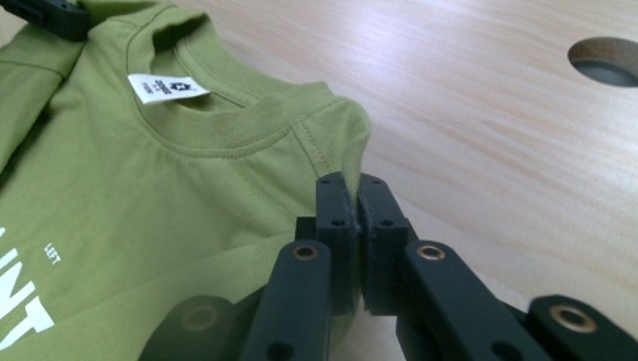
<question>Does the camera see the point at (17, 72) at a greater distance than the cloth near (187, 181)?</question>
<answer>Yes</answer>
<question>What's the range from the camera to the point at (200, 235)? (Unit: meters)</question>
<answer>The point at (200, 235) sits about 0.154 m away.</answer>
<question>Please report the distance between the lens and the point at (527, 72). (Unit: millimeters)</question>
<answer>I'd say 202 mm.</answer>
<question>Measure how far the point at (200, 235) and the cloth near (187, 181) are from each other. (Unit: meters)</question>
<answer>Close to 0.033 m.</answer>
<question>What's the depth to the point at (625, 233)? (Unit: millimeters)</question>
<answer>140 mm from the camera.</answer>
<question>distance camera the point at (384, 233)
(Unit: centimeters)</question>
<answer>7.7 cm from the camera.</answer>
